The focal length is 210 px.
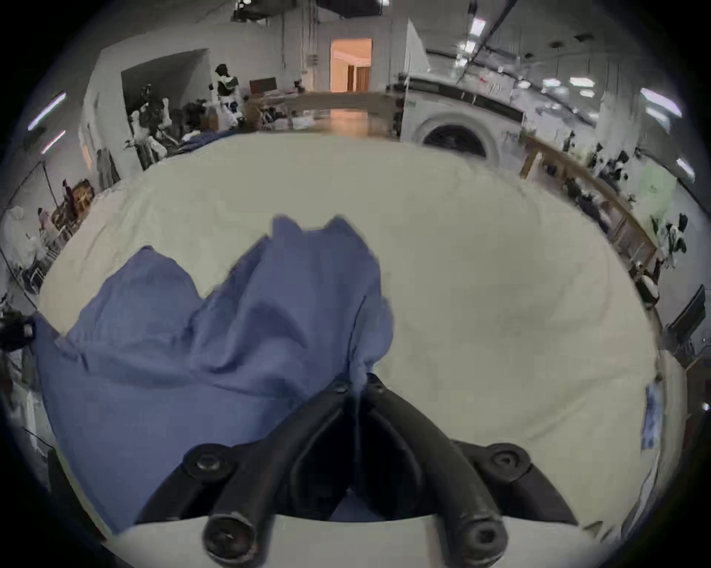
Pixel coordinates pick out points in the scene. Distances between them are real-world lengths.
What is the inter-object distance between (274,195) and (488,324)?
338 millimetres

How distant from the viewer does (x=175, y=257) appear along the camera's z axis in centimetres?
20.9

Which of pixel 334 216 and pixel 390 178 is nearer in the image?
pixel 334 216

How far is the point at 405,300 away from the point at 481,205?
0.271 meters

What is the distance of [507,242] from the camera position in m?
0.255

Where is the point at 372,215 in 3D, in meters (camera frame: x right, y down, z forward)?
(0.022, -0.092, 0.269)

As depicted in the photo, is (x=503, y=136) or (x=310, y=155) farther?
(x=503, y=136)

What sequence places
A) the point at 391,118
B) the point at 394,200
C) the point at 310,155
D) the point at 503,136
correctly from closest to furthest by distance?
the point at 394,200, the point at 310,155, the point at 503,136, the point at 391,118

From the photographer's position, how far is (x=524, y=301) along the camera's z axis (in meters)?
0.190

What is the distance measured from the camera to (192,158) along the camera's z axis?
0.539 meters

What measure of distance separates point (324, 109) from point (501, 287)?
141.3cm

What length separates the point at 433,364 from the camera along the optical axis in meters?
0.151

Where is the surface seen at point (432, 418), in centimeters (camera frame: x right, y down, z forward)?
(5.5, 9.6, 12.4)

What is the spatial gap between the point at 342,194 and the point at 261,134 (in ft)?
2.516

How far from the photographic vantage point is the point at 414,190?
32.6cm

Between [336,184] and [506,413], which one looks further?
[336,184]

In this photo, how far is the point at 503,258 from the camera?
0.758 feet

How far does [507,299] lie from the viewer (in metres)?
0.192

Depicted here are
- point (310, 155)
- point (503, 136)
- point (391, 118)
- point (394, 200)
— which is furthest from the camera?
point (391, 118)

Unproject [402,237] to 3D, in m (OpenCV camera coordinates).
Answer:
(0.056, -0.056, 0.243)

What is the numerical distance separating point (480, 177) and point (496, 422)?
1.692 ft

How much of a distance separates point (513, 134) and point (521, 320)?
1.068m

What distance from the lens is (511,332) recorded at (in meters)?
0.167
